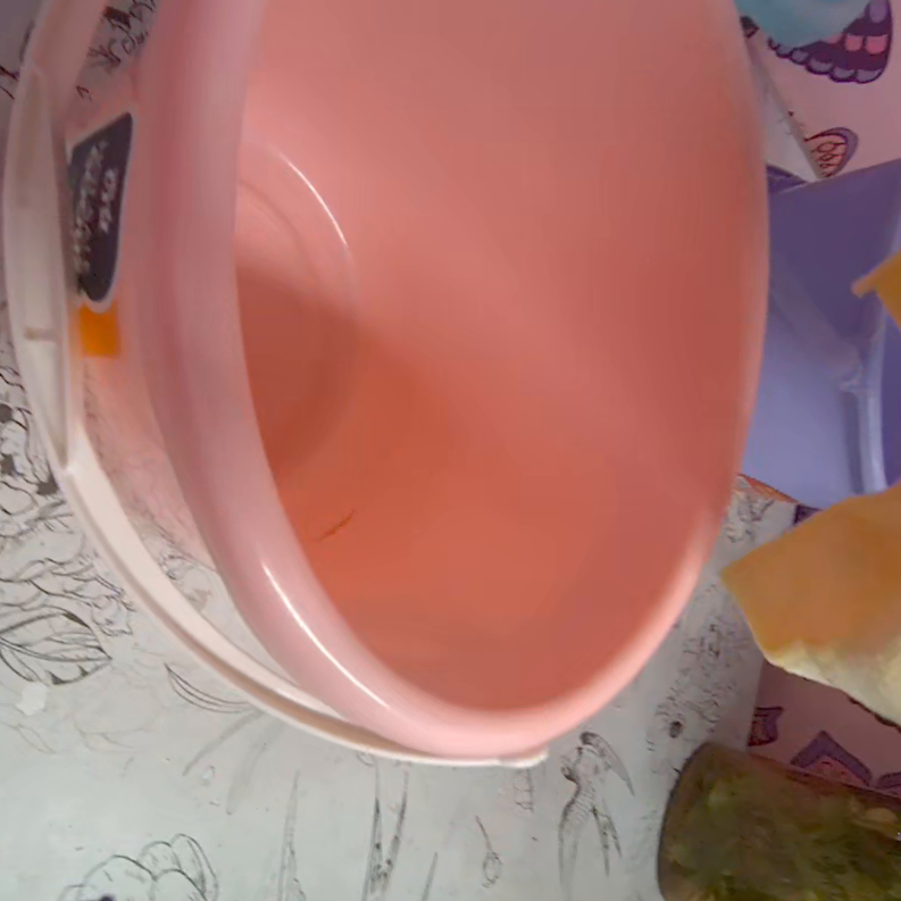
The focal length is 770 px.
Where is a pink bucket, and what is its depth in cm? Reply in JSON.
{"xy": [391, 236], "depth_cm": 32.8}
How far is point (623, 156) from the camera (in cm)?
25.4
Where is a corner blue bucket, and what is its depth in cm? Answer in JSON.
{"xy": [852, 411], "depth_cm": 36.5}
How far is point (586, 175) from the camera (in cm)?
26.3
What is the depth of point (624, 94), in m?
0.24
